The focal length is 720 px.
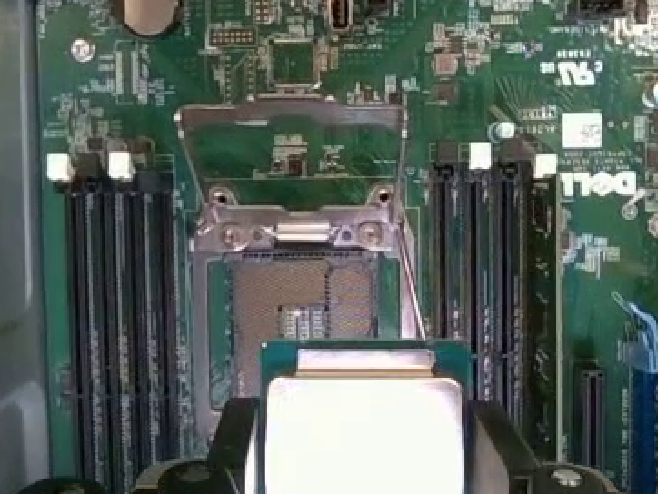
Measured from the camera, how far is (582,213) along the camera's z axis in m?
0.244

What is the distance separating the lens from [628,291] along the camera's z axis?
247mm

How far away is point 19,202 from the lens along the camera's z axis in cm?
23.7

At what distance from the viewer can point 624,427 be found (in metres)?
0.252

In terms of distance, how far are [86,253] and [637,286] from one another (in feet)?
0.619

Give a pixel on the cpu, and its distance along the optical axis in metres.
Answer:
(362,451), 0.139 metres

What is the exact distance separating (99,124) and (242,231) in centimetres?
6.3

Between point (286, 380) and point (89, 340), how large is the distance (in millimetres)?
134

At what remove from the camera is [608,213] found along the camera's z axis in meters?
0.244

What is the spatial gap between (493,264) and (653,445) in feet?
0.257

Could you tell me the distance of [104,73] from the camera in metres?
0.242

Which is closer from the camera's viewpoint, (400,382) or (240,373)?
(400,382)

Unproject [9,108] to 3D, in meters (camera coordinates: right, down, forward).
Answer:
(-0.104, -0.045, 0.228)

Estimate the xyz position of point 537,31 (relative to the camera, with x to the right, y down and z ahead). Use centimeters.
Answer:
(7.0, -7.2, 23.7)

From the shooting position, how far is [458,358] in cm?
14.8

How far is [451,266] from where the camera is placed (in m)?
0.244

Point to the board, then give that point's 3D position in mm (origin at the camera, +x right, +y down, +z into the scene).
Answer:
[529, 60], at (67, -63, 238)

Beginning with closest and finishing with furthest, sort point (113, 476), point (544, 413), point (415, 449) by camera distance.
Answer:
point (415, 449)
point (544, 413)
point (113, 476)

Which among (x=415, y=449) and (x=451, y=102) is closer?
(x=415, y=449)

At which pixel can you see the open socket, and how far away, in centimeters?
(302, 298), 24.2 centimeters
